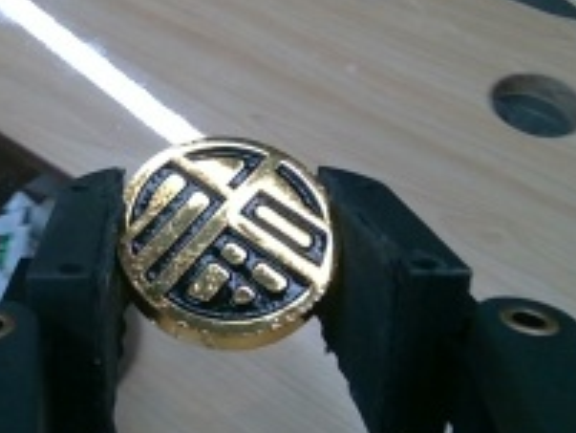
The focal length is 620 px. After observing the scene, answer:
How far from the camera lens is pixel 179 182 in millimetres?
96

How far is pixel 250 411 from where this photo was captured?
262 millimetres

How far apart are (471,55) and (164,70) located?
184 millimetres

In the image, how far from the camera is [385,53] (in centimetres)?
39.1

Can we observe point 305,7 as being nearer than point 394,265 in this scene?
No

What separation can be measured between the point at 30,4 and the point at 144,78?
0.115 m

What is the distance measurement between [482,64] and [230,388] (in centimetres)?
24.6

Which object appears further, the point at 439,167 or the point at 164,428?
the point at 439,167

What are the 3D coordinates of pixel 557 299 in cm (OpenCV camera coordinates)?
(11.6, 3.6, 30.6)

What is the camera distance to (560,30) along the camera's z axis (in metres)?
0.412

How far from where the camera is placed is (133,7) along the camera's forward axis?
0.402m

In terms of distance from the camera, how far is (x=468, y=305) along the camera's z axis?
78mm

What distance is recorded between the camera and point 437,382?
0.081 metres

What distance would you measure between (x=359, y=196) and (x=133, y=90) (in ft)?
0.960

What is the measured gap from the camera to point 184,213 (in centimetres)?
9.3

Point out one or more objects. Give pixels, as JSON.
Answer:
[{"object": "clear lid", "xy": [305, 1]}]

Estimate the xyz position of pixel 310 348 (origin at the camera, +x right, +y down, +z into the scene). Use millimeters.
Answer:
(8, 57, 280)

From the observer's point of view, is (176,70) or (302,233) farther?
(176,70)
